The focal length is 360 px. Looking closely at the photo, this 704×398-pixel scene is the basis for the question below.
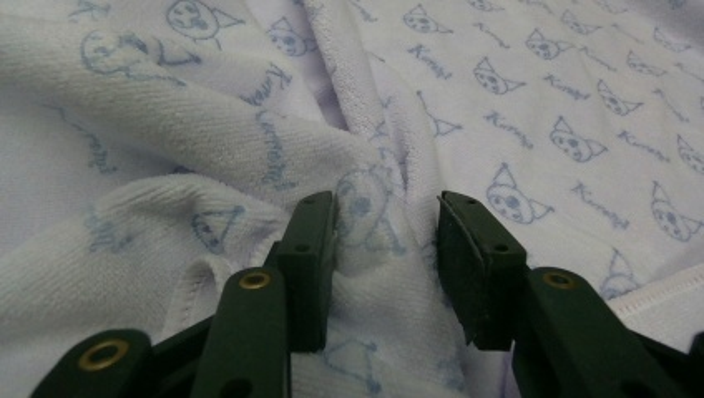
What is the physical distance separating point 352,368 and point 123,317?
57 mm

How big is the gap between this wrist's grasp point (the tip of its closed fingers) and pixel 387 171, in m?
0.020

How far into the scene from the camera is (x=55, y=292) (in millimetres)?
80

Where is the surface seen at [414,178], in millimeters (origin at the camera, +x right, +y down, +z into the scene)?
(22, -8, 131)

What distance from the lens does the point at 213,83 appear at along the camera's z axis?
133mm

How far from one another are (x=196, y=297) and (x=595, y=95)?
227mm

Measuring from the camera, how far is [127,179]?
0.101 m

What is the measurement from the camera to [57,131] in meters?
0.097

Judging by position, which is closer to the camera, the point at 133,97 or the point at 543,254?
the point at 133,97

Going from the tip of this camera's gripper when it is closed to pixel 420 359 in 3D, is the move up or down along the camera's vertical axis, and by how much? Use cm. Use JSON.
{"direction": "down", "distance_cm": 3.3}

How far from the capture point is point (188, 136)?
0.312 ft

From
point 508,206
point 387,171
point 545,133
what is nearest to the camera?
point 387,171

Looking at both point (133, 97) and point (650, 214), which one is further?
point (650, 214)

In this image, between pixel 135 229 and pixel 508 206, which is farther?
pixel 508 206

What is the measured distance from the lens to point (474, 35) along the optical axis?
0.210 m

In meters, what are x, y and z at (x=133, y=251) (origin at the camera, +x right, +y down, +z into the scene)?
(-0.055, 0.013, 0.090)

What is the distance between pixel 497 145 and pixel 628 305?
0.265ft

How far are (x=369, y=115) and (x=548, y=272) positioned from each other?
0.297 ft

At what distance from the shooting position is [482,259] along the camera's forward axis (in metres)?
0.074

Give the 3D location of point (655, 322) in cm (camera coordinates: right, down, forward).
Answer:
(9.8, 4.0, 11.6)

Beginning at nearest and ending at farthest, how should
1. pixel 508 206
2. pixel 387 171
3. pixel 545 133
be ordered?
pixel 387 171 < pixel 508 206 < pixel 545 133

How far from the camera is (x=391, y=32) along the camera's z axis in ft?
0.638

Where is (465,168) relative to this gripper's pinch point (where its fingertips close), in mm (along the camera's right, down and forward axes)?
(39, -21, 40)

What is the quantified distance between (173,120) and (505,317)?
3.61 inches

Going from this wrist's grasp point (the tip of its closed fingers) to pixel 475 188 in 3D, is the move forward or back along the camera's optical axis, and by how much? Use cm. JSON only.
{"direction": "forward", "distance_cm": 3.4}

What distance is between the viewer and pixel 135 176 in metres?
0.102

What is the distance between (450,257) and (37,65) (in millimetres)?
113
